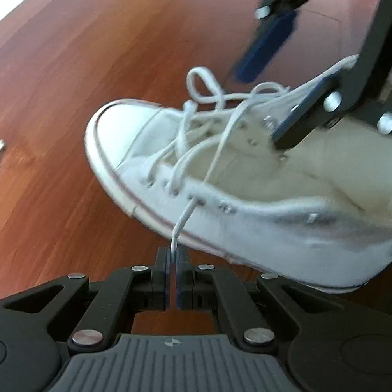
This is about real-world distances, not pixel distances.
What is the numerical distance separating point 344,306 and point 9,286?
24.7 cm

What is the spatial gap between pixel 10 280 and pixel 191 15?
1.253 feet

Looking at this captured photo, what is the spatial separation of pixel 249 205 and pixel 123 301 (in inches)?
3.45

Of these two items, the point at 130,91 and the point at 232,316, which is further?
the point at 130,91

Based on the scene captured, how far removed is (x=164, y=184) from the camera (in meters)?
0.186

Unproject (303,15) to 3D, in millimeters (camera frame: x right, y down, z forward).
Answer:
(164, -262, 349)

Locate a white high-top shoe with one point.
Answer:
(303,200)

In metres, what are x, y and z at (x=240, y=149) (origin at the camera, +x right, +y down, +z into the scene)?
(0.029, -0.030, 0.187)

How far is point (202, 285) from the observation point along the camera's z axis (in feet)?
0.360

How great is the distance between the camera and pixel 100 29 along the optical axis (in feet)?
1.132

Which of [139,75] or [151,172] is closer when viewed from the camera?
[151,172]

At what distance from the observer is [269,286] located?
9.6cm

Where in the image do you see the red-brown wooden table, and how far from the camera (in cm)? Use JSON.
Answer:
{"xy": [89, 44], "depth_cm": 33.0}

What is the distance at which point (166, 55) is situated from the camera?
31.0cm

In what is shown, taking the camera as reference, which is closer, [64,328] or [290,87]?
[64,328]

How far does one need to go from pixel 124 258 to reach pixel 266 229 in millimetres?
113

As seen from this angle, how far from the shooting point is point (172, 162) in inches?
7.38

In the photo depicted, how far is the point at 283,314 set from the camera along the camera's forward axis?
0.254 ft

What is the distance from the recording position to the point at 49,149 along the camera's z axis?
0.859 ft
